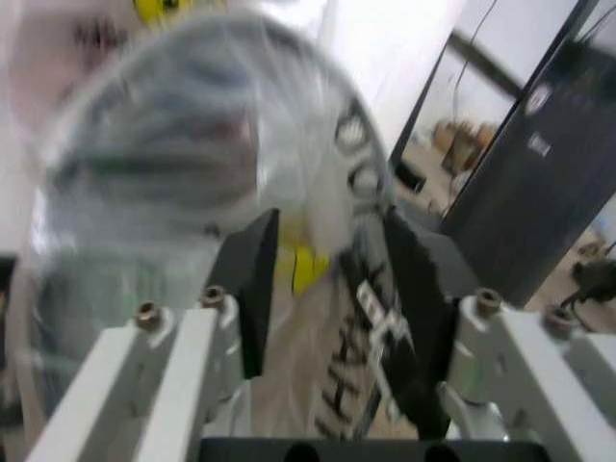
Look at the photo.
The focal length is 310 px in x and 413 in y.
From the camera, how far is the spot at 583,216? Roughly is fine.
about 0.57m
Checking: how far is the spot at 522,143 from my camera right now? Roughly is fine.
about 0.62m
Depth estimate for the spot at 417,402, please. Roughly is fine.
about 0.20m
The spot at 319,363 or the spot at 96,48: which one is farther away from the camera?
the spot at 96,48
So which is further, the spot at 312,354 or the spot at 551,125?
the spot at 551,125
